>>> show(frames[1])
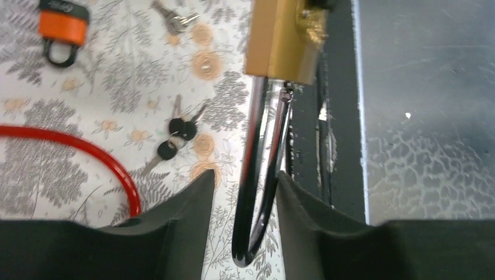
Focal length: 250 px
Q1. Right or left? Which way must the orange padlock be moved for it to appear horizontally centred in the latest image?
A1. Right.

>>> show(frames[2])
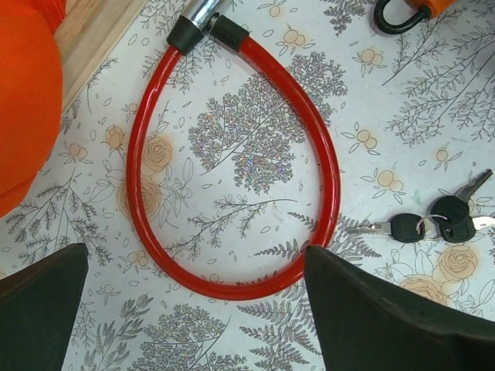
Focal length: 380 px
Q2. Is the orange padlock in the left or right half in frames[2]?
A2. Right.

